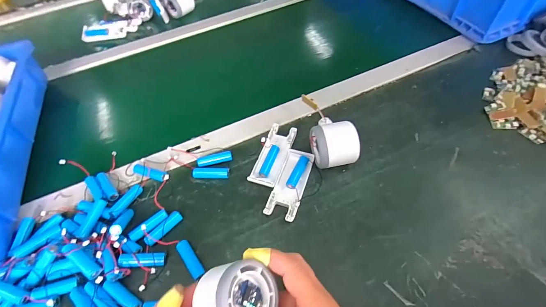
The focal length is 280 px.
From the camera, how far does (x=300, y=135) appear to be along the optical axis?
1.434 feet

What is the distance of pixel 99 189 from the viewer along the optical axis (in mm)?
384

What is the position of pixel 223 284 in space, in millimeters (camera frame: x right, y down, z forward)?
(-40, 105, 222)

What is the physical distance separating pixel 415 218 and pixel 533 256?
120 millimetres

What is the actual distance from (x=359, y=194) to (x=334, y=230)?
0.060 meters

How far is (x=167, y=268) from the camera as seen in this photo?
1.089 ft

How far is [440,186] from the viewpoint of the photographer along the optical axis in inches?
14.41

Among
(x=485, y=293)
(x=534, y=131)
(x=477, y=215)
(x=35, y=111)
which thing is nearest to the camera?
(x=485, y=293)

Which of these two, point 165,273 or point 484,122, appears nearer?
point 165,273

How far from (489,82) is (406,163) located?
0.231 m

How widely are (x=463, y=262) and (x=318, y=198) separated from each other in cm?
17.5

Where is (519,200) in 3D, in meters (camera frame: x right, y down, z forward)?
(0.304, 0.058, 0.344)

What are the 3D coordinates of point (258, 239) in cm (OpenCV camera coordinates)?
(-1.8, 10.6, 34.5)

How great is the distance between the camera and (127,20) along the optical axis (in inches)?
26.21

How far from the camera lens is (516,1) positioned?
18.54 inches

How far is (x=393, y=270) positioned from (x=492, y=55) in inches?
17.57

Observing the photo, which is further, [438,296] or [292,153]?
[292,153]

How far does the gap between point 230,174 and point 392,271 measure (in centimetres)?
24.0

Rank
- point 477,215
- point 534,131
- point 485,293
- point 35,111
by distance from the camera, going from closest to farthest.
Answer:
1. point 485,293
2. point 477,215
3. point 534,131
4. point 35,111

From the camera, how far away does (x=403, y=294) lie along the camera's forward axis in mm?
297

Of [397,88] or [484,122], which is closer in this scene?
[484,122]

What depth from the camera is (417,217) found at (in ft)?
1.134

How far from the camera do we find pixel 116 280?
0.314 metres
